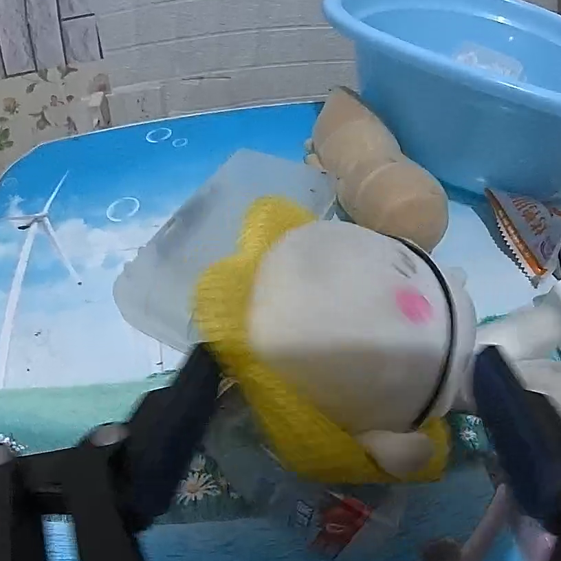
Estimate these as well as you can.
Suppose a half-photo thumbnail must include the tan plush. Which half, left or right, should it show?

right

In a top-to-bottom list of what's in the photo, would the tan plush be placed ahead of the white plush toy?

yes

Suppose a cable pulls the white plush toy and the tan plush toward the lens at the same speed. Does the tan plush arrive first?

no

